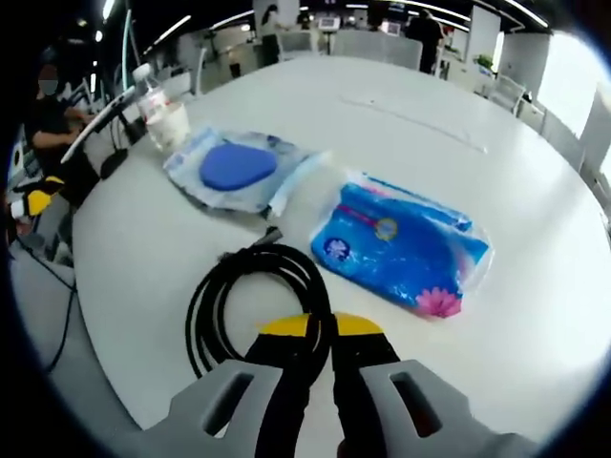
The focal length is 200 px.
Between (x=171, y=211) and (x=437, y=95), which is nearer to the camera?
(x=171, y=211)

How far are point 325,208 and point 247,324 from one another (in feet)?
0.388

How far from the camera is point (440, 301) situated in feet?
0.401

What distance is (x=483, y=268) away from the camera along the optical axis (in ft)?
0.449

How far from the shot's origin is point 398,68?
59.3 centimetres

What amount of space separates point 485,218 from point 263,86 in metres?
0.552

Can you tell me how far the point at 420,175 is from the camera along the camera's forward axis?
0.679 ft

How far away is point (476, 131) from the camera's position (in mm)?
290

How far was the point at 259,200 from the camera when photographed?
0.584 feet

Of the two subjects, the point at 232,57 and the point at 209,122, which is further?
the point at 232,57

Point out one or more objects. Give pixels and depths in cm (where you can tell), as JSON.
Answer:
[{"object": "coiled black cable", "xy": [249, 297]}, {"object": "blue tissue pack", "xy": [401, 244], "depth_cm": 14.8}]

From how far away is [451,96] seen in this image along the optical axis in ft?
1.364

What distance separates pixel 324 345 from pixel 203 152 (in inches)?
11.04

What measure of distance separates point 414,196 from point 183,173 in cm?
28.1

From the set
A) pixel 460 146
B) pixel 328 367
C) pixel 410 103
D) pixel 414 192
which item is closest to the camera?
pixel 328 367

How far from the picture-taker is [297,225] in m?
0.175

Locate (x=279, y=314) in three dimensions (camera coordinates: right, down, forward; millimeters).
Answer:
(-26, 65, 132)

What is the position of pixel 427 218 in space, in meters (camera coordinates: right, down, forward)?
(0.086, -0.003, 0.140)
